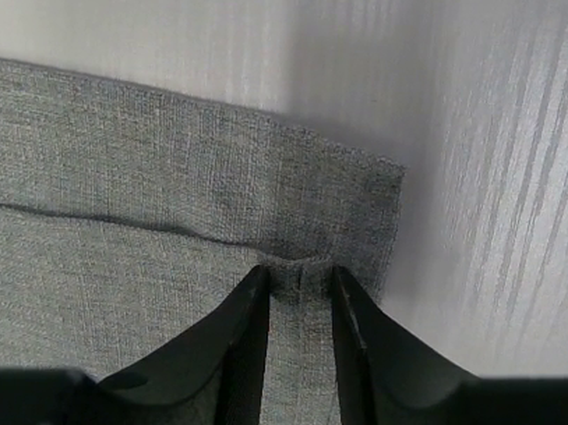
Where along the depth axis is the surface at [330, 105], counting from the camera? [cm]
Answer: Its depth is about 13.2 cm.
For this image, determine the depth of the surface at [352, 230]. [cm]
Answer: Roughly 14.2 cm.
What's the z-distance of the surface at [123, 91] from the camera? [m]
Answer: It's 0.142 m away.
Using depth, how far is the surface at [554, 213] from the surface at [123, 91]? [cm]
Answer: 11.2 cm
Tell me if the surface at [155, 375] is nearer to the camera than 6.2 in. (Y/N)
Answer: Y
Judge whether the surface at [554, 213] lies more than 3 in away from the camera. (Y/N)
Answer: Y
